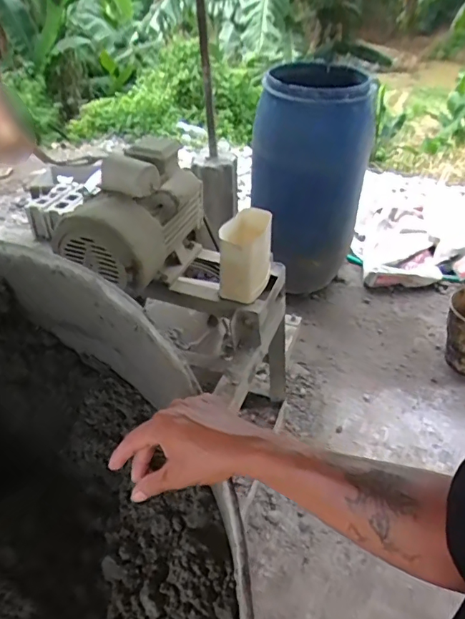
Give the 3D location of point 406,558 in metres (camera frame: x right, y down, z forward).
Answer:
(0.139, 0.200, 0.385)

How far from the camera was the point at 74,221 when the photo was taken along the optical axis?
1104mm

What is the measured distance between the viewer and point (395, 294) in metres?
2.28

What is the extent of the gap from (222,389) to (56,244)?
53.2 cm

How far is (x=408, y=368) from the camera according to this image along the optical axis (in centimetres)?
189.4

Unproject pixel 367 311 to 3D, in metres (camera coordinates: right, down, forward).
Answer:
(0.618, 0.008, 2.204)

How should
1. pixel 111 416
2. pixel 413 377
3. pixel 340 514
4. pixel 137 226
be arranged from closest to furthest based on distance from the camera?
pixel 340 514, pixel 111 416, pixel 137 226, pixel 413 377

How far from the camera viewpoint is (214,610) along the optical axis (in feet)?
1.74

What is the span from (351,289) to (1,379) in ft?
5.87

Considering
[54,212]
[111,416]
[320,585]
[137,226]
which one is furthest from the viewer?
[54,212]

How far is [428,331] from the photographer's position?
2053 millimetres

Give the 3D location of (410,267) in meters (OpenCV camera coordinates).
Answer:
(0.863, -0.203, 2.332)

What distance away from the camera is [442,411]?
1738 millimetres

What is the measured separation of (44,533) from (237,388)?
61.1 centimetres

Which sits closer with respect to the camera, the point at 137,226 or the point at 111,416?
the point at 111,416

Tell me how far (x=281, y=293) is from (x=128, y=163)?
0.58 metres

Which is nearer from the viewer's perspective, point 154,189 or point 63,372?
point 63,372

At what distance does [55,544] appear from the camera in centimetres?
66.0

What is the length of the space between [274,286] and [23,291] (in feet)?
2.31

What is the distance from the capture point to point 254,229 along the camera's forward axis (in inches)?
49.05

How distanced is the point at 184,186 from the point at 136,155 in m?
0.14

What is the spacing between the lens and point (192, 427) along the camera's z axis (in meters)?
0.43
